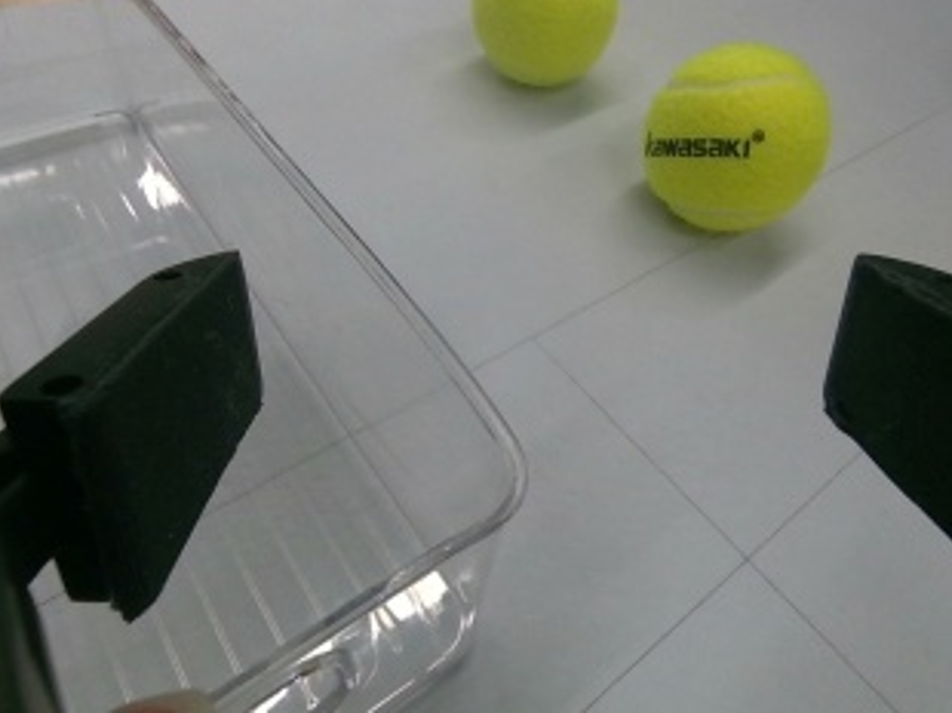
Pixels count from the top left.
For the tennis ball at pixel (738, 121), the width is 2.4 inches.
